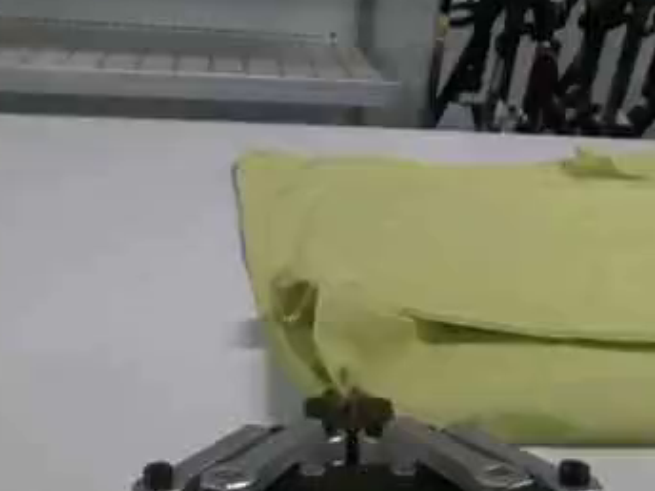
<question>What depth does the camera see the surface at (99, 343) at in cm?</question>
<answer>In this image, the depth of the surface at (99, 343) is roughly 26.5 centimeters.</answer>
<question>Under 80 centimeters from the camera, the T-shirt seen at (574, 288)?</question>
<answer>yep</answer>
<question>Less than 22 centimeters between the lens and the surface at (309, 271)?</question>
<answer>nope</answer>
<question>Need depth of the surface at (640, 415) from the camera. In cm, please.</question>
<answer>The distance from the camera to the surface at (640, 415) is 25.2 centimeters.</answer>
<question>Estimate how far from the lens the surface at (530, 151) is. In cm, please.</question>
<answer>From where the picture was taken, the surface at (530, 151) is about 56.1 centimeters away.</answer>
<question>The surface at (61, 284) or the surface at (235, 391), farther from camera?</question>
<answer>Between the surface at (61, 284) and the surface at (235, 391), the more distant from the lens is the surface at (61, 284).</answer>
